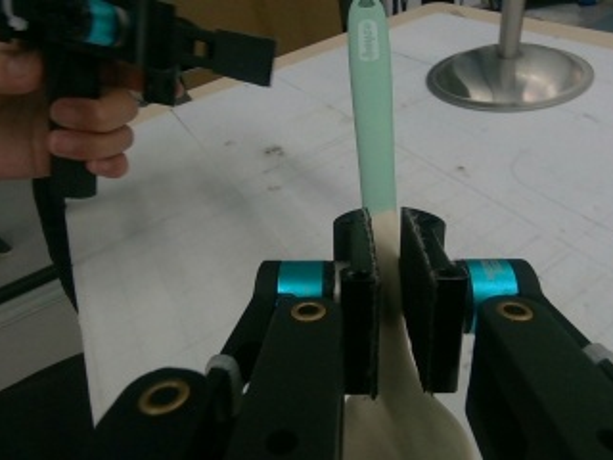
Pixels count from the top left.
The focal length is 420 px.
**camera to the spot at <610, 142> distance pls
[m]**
~0.274 m

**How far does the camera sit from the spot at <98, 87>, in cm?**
~25.9 cm

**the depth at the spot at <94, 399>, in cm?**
~21.2 cm

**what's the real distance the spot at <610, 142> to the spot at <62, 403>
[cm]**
~42.4 cm

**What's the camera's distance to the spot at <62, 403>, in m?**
~0.302 m

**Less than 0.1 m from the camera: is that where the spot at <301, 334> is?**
yes

